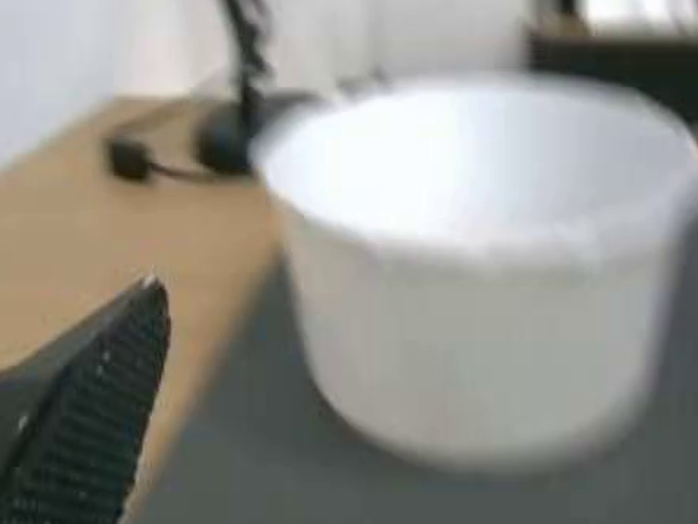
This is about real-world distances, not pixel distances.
Give me the direct distance from point [195, 10] to point [320, 45].
=> 0.149 m
What distance separates the white round container at pixel [481, 255] from the camera?
=> 0.304 m
